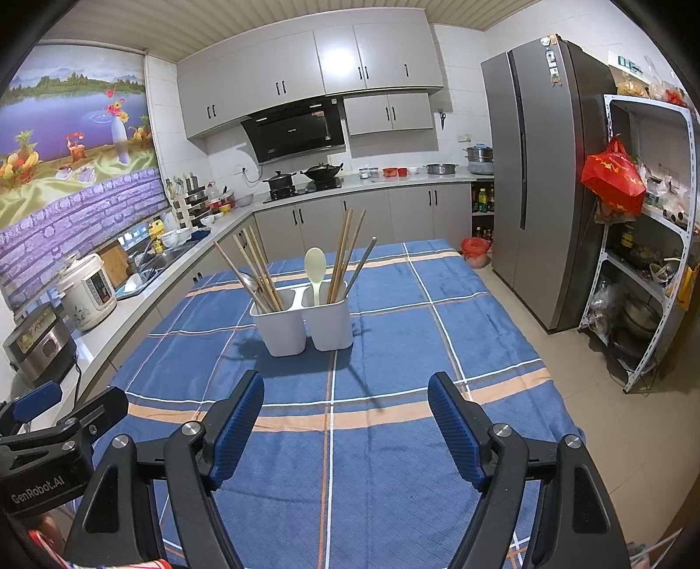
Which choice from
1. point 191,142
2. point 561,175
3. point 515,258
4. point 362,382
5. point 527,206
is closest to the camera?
point 362,382

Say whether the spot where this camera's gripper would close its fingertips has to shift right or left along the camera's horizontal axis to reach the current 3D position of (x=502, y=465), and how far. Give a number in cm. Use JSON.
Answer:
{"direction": "right", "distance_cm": 4.4}

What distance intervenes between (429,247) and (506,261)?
4.722 feet

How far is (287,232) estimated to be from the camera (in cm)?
230.8

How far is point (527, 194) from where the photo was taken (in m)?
1.30

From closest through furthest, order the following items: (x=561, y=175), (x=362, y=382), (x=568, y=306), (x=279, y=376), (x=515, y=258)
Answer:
(x=362, y=382), (x=279, y=376), (x=561, y=175), (x=568, y=306), (x=515, y=258)

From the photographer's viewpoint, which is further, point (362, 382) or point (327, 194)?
point (327, 194)

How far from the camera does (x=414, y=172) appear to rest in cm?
237.5

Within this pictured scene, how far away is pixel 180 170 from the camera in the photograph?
1.86 meters

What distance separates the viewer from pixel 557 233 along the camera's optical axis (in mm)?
1106

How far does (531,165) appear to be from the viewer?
1.16 metres

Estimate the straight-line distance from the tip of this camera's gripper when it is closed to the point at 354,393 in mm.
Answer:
242

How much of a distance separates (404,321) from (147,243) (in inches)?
72.87

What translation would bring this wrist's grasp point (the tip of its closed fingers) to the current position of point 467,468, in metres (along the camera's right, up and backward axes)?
(0.039, -0.018, 0.059)

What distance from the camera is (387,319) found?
19.06 inches

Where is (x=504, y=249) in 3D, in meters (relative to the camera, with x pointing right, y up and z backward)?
(1.208, 0.408, -1.761)

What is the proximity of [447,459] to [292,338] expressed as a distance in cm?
28.8

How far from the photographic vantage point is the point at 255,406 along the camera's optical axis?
0.337 ft

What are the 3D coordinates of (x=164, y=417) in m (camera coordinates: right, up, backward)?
(-0.301, -0.190, -0.341)

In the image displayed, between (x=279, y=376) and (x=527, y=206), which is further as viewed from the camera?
(x=527, y=206)

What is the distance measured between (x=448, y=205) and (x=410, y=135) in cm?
87.6

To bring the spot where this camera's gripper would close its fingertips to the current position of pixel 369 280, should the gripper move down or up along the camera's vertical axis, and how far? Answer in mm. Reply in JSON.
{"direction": "up", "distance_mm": 88}

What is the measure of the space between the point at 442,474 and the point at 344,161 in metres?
2.75

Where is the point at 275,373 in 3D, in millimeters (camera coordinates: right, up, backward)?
(-113, -112, -410)

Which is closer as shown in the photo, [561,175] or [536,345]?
[561,175]

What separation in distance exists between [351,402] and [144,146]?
2.23 m

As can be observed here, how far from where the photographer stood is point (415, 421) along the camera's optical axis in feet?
0.98
